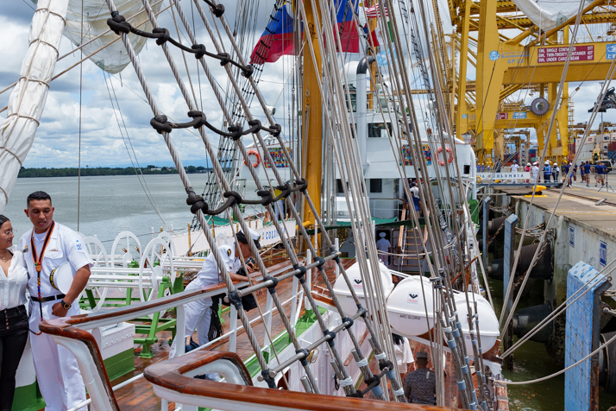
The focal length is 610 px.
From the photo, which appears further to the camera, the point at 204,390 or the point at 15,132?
the point at 15,132

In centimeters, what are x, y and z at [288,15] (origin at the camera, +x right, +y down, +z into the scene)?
(-45, -429, 1393)

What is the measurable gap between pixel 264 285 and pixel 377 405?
1.04 metres

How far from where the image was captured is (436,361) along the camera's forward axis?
396 cm

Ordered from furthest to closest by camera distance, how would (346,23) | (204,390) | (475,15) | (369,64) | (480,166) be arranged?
(480,166) → (475,15) → (346,23) → (369,64) → (204,390)

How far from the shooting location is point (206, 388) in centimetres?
135

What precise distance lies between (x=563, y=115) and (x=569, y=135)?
13264 mm

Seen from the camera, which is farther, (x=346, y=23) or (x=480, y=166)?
(x=480, y=166)

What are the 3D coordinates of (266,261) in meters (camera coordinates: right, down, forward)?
(-0.66, 0.88, 9.47)

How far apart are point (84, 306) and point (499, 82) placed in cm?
1553

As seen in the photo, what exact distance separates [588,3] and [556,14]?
1732 mm

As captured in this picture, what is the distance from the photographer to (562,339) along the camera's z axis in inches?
397

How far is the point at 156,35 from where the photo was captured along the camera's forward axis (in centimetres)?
219

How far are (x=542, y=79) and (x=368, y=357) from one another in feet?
49.5

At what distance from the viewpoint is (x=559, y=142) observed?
44.1 metres

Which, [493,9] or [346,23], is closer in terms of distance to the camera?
[346,23]

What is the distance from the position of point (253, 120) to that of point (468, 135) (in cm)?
1578

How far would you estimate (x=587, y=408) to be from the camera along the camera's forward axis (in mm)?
5930

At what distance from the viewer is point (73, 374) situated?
3.44 meters

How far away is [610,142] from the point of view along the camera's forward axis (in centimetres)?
7108

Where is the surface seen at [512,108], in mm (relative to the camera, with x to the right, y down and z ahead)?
(14104, -6682, 42625)

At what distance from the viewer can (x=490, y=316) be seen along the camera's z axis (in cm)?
630

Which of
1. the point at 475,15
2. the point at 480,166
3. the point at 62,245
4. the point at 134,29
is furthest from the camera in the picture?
the point at 480,166
